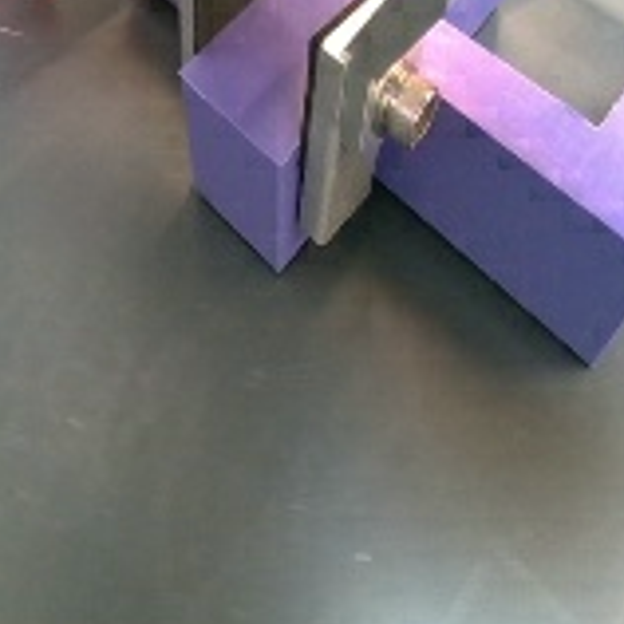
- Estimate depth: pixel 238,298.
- It's about 14.7 cm away.
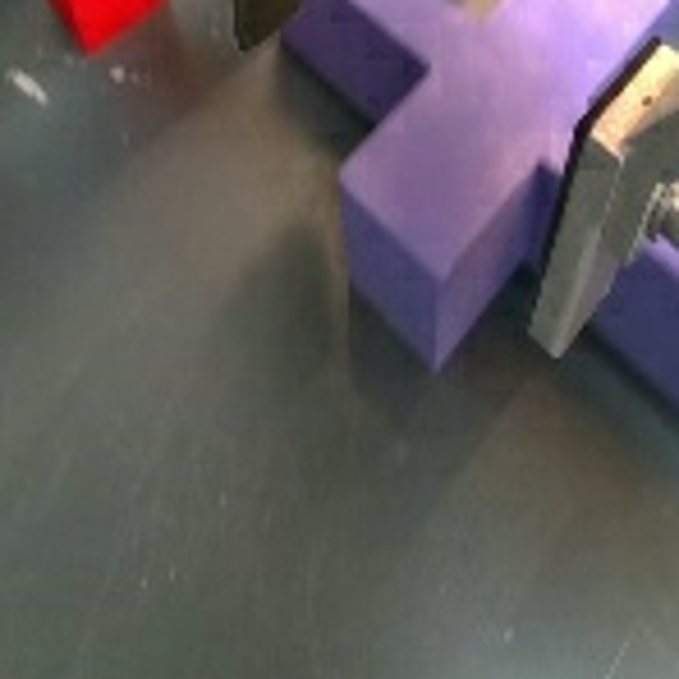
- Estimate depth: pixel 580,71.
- It's about 16.3 cm away.
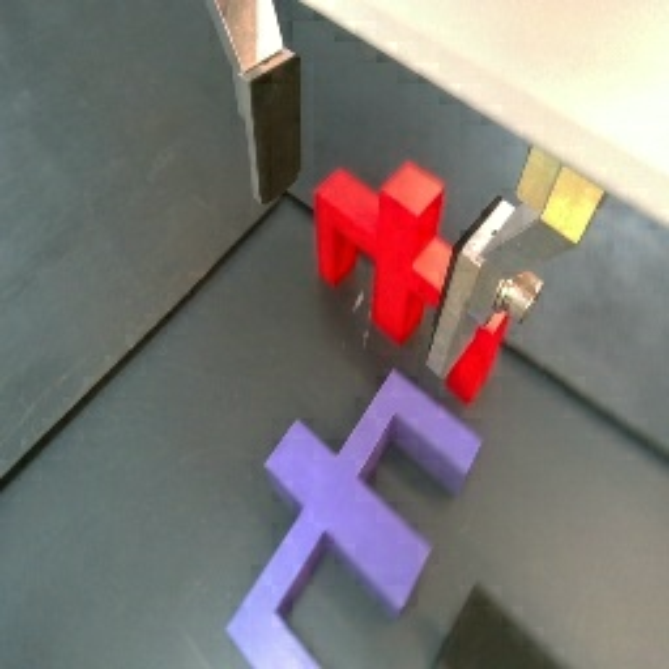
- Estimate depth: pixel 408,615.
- It's about 24.0 cm away.
